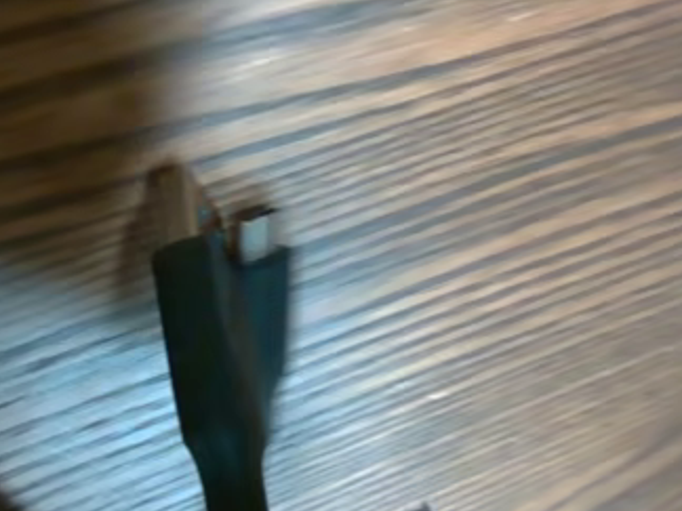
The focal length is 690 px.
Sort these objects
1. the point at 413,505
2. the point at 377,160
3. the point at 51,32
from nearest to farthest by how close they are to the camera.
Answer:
the point at 51,32, the point at 377,160, the point at 413,505

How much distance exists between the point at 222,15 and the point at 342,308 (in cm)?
5.2

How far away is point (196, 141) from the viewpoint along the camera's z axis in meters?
0.10

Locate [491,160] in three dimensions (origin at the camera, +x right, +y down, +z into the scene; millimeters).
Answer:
(26, -16, 118)

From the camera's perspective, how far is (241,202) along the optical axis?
105 mm

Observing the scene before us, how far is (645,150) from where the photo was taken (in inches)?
5.13

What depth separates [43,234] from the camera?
0.10 m

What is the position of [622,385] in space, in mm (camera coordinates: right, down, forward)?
(67, 31, 161)

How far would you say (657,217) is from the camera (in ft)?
0.46

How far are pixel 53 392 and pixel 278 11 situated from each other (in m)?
0.07

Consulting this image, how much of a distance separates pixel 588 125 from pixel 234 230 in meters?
0.07

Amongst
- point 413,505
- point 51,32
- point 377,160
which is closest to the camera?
point 51,32

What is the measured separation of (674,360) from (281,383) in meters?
0.10

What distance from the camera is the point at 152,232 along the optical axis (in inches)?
3.99

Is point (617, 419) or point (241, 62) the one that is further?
point (617, 419)

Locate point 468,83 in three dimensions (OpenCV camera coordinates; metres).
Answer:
(0.020, -0.027, 0.110)

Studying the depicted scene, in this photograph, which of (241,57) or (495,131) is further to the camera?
(495,131)

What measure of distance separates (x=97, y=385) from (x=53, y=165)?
37 millimetres

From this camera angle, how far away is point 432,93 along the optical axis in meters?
0.11

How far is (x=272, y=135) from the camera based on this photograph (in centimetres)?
10.2

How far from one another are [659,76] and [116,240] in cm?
9.7

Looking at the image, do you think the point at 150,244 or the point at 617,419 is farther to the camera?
the point at 617,419

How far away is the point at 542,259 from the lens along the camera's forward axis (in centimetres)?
13.3
